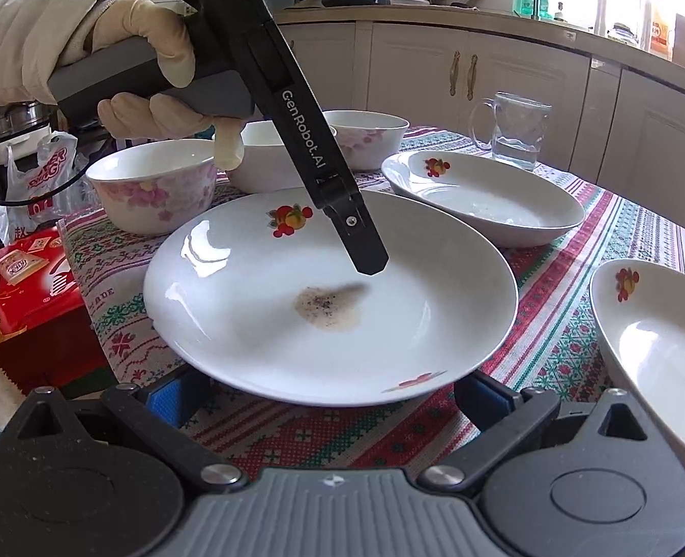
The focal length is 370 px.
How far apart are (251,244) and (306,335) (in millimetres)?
85

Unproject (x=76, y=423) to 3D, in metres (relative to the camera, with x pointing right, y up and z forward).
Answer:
(-0.057, -0.031, 0.062)

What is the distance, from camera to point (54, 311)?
0.35m

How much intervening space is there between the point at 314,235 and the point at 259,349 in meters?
0.10

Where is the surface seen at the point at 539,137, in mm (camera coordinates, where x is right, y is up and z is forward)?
(257, 182, 420)

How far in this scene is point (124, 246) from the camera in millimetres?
248

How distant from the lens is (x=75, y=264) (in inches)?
9.06

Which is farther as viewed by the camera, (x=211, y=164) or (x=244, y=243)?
(x=211, y=164)

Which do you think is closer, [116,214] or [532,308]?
[532,308]

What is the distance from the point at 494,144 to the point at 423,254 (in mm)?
327

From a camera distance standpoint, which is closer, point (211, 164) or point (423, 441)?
point (423, 441)

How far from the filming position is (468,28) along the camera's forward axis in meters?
0.89

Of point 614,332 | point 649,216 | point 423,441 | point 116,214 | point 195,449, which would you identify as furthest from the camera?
point 649,216

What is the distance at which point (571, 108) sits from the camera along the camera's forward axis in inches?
31.45

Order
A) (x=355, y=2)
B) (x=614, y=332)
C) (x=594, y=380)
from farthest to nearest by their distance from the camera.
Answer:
(x=355, y=2)
(x=614, y=332)
(x=594, y=380)

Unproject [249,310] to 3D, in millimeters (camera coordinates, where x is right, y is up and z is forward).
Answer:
(-48, -17, 192)

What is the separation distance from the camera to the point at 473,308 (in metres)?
0.18

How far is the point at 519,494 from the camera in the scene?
4.9cm

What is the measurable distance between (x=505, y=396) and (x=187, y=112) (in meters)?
0.20

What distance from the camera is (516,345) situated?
184mm

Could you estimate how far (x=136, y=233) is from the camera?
0.830 feet

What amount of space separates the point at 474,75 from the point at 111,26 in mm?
1073

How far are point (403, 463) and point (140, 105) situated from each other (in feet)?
0.69
